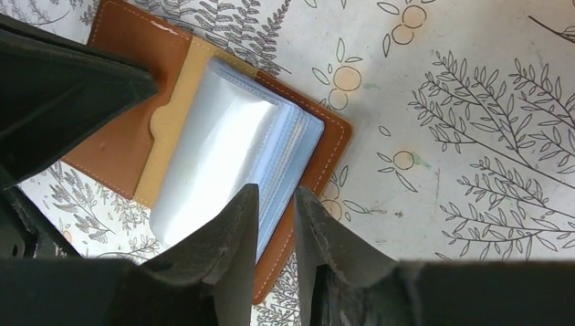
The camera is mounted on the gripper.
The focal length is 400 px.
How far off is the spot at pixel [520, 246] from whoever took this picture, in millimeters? 150 millimeters
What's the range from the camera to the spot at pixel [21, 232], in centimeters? 29.9 centimeters
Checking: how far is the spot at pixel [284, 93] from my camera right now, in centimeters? 18.8 centimeters
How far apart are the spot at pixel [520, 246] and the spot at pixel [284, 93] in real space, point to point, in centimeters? 11.6 centimeters
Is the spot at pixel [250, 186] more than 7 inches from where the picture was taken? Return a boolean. false
